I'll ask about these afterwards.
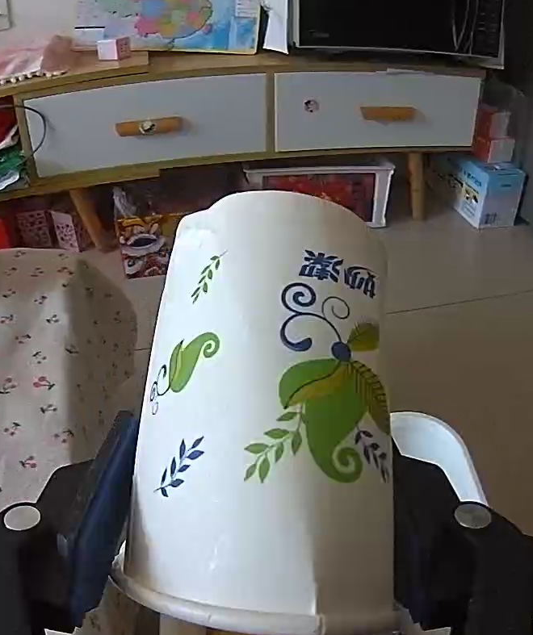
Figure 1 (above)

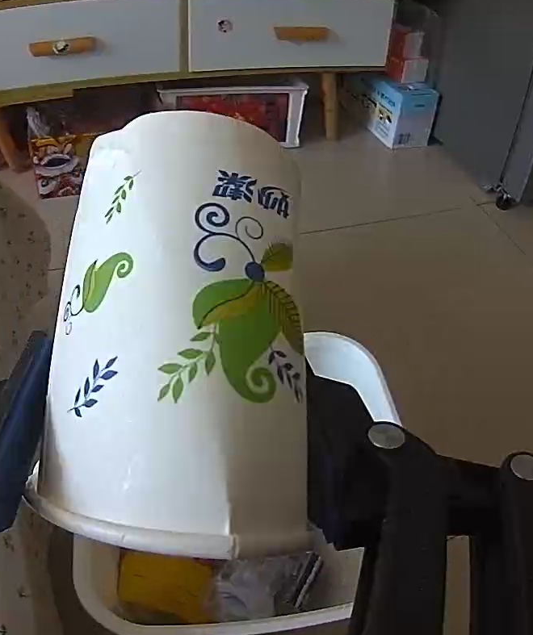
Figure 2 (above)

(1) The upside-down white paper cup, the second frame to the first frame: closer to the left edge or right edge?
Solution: right edge
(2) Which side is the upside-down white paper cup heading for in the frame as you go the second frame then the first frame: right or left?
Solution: right
